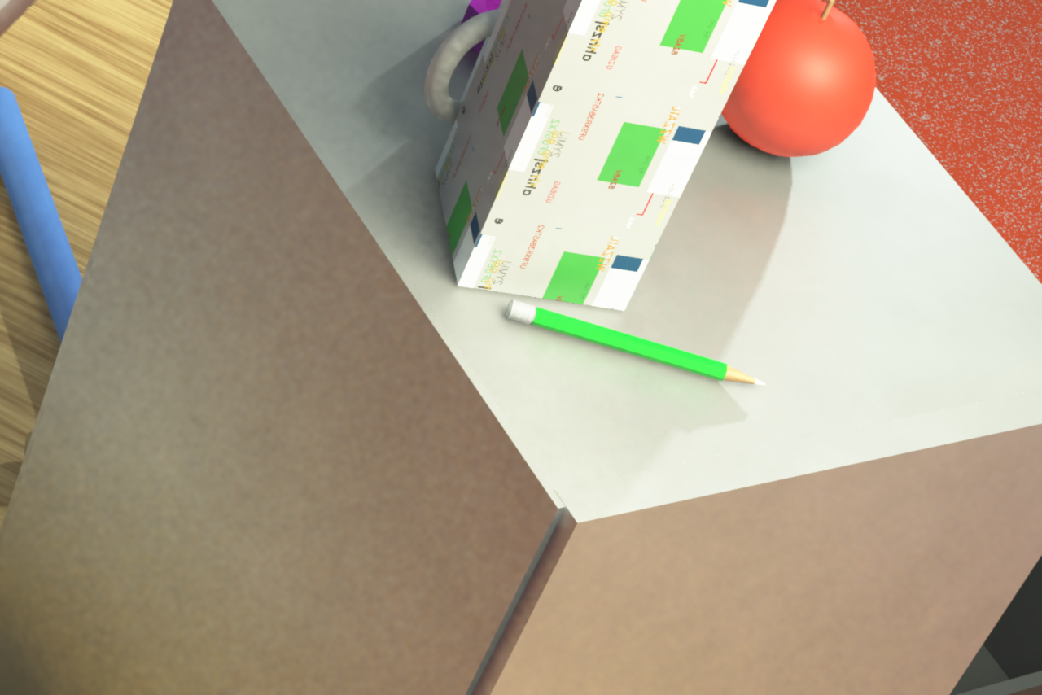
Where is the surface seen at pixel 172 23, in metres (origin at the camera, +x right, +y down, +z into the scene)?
(-0.154, -0.143, 1.326)

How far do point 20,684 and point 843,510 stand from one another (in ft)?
1.672

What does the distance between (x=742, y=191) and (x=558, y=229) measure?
0.152 metres

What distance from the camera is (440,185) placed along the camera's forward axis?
4.101 ft

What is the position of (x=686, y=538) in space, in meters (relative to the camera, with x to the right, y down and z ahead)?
(0.065, 0.075, 1.188)

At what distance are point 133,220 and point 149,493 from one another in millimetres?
129

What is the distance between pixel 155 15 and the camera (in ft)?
6.831

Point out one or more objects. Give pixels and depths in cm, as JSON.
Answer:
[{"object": "pencil", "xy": [626, 343], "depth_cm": 121.2}]

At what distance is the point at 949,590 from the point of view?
4.431 ft

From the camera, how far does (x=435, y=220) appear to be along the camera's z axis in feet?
4.060

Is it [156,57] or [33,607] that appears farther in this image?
[33,607]

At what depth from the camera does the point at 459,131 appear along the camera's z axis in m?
1.236

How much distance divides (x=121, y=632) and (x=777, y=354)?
0.383m

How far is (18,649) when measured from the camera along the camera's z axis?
1.546m

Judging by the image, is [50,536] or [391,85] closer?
[391,85]

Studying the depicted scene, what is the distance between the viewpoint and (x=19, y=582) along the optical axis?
1534 mm

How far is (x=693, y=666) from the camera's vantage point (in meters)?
1.275

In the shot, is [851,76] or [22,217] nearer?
[851,76]
